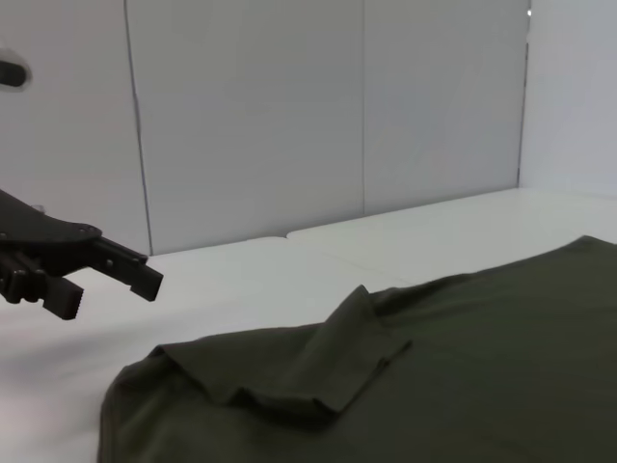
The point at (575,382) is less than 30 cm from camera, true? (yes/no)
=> no
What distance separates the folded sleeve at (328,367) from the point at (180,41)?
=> around 54.6 cm
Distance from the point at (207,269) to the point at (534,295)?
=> around 40.8 cm
